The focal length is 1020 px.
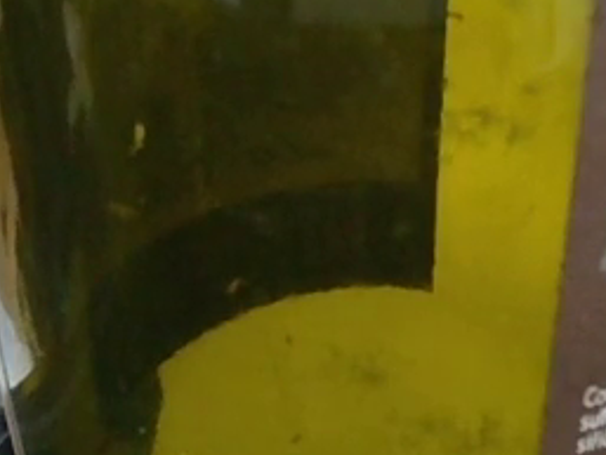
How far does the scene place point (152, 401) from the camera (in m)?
0.07

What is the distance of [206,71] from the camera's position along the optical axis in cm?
5.6

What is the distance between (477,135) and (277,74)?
1.1cm

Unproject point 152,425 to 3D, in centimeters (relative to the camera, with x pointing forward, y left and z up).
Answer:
(7.0, 1.0, -1.3)

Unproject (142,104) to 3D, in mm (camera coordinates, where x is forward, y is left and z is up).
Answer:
(58, 9, 7)

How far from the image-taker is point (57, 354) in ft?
0.24

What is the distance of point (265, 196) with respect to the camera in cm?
5.9

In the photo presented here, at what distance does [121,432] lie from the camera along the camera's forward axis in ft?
0.24

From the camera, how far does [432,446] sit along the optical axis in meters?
0.06

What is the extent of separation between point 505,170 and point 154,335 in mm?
25

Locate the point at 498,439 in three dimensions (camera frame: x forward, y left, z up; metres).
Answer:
(0.064, -0.012, -0.013)

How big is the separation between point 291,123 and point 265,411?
2.0 cm

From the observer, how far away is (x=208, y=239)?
0.200 feet

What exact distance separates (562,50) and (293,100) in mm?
15

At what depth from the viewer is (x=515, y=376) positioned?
61mm

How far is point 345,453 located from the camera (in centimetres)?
6.6
